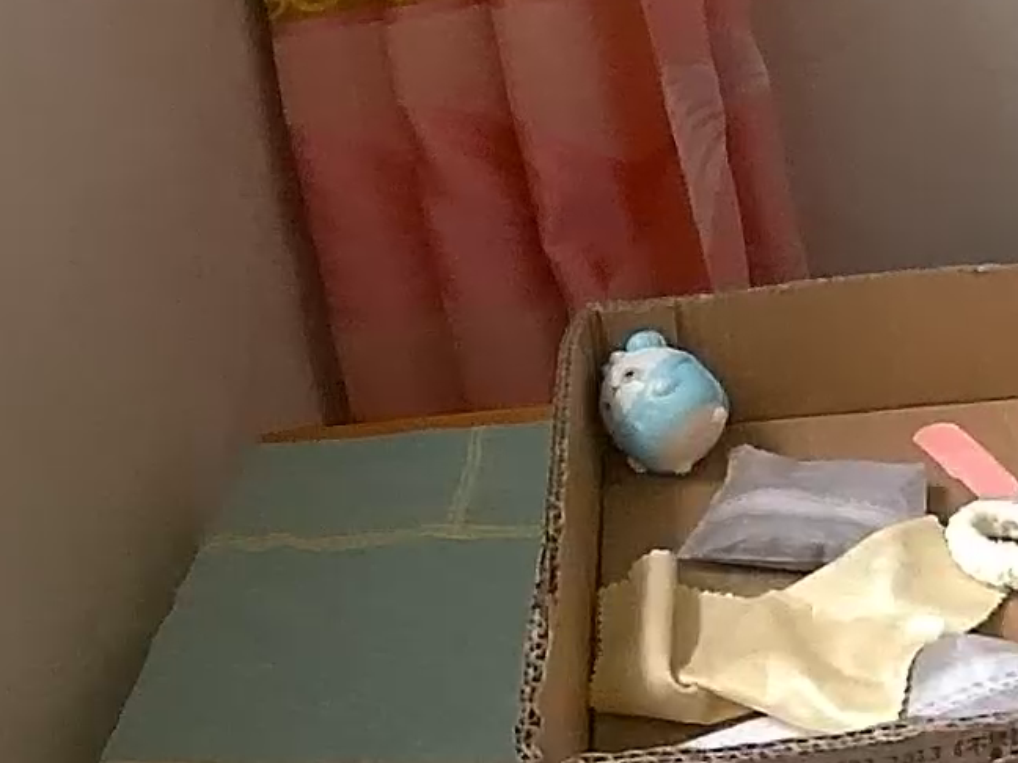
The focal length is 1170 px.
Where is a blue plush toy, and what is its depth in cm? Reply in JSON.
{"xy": [660, 405], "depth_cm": 43.8}
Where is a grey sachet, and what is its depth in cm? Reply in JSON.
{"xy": [806, 507], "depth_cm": 40.2}
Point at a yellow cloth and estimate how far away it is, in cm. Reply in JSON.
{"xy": [806, 641], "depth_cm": 35.6}
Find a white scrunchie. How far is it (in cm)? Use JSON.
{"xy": [1014, 542], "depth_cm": 39.3}
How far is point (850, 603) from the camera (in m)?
0.372
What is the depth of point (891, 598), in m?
0.370
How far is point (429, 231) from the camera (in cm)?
73.9
